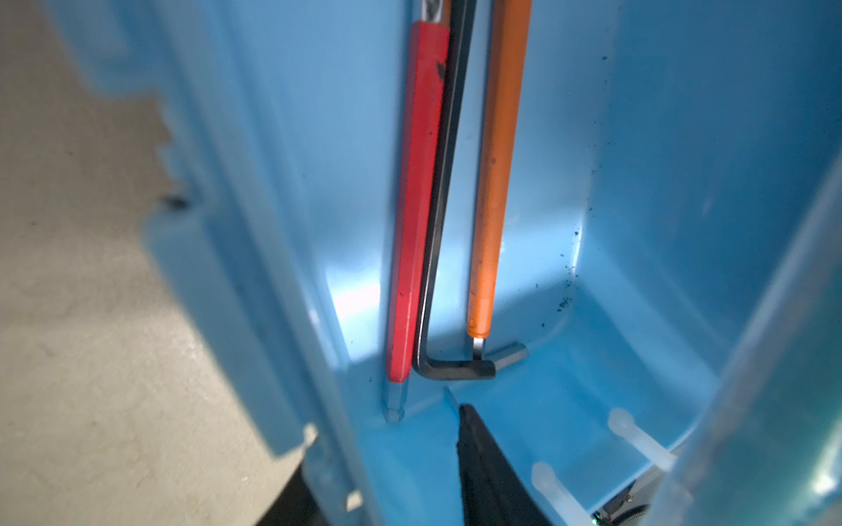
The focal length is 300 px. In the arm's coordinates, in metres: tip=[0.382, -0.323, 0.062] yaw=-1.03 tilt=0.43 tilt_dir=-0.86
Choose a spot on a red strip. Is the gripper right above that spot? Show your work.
Red strip: at (428, 39)
Going straight down, the gripper lands at: (365, 347)
Offset right in the picture ≈ 0.022 m
Offset up in the picture ≈ 0.105 m
Picture right, in the arm's axes = (cos(yaw), sin(yaw)) = (cos(-1.03), sin(-1.03)) = (0.515, -0.857)
Picture up, in the arm's axes = (-sin(yaw), cos(yaw)) = (0.857, 0.515)
Move = offset right * picture right + offset up * picture up = 0.022 * (0.515, -0.857) + 0.105 * (0.857, 0.515) = (0.101, 0.035) m
Target = tip + move = (0.382, -0.323) + (0.101, 0.035) = (0.483, -0.288) m
Distance to move = sqrt(0.101^2 + 0.035^2) = 0.107 m
Lined up (within 0.02 m)? 0.107 >= 0.02, so no
